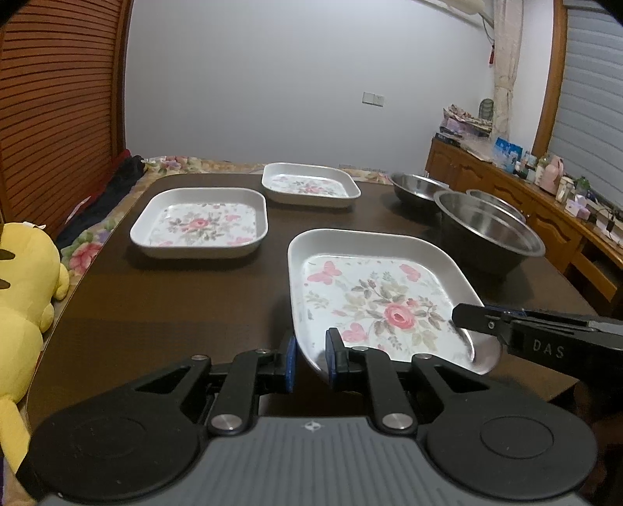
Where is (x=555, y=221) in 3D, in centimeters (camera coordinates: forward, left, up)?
(107.1, -121.4, 24.3)

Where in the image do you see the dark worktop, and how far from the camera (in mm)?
(175, 296), 230 mm

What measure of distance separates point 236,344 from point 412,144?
2445 millimetres

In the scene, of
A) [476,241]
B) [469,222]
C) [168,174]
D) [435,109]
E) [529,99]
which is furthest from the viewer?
[435,109]

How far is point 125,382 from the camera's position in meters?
0.154

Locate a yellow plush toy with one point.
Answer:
(23,308)

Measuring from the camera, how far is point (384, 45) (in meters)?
1.672

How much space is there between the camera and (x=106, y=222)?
2.307ft

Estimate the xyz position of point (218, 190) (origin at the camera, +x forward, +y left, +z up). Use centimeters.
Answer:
(37.2, 13.3, 10.8)

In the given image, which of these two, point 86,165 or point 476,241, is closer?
point 476,241

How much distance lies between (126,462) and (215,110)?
2.257 metres

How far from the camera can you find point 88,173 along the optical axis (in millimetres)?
803

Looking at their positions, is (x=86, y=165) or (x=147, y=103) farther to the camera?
(x=147, y=103)

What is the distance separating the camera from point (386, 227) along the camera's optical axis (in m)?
0.401

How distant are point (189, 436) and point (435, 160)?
2.542 m

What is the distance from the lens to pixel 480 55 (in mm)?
1705

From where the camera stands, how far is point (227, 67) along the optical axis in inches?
64.29

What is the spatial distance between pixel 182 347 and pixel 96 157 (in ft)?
3.682

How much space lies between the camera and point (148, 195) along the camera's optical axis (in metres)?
0.396

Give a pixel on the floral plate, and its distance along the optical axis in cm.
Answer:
(374,300), 20.5 cm
